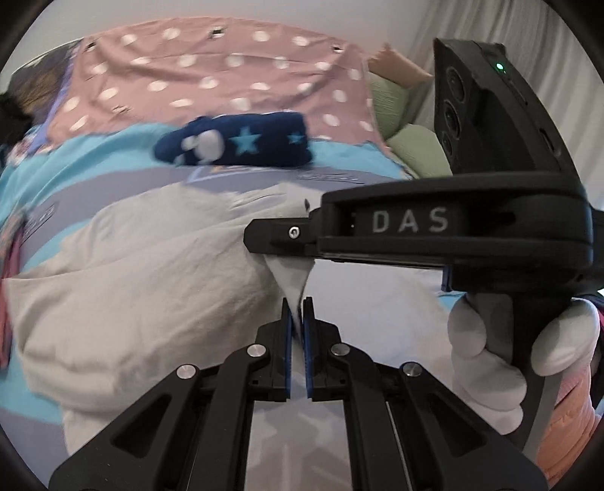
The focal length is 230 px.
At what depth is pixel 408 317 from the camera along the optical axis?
0.251m

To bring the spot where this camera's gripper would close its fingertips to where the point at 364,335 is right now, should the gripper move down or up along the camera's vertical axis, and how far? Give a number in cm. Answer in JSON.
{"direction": "down", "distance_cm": 5.7}

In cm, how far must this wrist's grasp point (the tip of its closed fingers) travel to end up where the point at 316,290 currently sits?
11.5

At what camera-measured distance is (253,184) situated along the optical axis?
1.141ft

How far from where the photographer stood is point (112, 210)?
21.9 centimetres

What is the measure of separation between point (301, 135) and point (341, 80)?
78.0 centimetres

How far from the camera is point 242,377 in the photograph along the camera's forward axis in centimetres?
6.1

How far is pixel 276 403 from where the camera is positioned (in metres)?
0.156

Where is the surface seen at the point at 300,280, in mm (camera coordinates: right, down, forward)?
(0, 16, 114)

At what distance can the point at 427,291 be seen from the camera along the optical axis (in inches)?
10.92

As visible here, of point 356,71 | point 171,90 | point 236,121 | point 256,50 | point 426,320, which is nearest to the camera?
point 426,320

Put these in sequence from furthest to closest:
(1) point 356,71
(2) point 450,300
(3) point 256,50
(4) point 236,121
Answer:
1. (1) point 356,71
2. (3) point 256,50
3. (4) point 236,121
4. (2) point 450,300

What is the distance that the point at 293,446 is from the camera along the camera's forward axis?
0.132m

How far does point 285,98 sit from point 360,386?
937 millimetres

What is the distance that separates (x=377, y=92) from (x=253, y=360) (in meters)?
1.360

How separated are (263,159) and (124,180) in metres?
0.265

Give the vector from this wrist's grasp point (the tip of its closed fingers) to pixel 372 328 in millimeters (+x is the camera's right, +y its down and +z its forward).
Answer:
(78, 53, 100)

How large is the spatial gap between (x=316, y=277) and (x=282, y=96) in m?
0.800

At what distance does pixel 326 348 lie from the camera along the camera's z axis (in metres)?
0.079

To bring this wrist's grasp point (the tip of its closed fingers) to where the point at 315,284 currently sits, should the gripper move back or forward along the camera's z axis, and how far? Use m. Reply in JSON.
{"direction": "forward", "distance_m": 0.117}

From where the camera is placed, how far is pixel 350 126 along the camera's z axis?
2.953 ft

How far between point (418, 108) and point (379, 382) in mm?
1637

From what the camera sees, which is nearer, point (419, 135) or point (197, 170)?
point (197, 170)

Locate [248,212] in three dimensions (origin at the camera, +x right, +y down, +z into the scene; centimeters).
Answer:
(-6.4, -4.3, 28.5)

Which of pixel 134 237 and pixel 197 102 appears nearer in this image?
pixel 134 237

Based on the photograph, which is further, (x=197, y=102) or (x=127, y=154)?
(x=197, y=102)

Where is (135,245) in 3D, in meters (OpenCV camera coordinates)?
(-0.178, -0.001, 0.207)
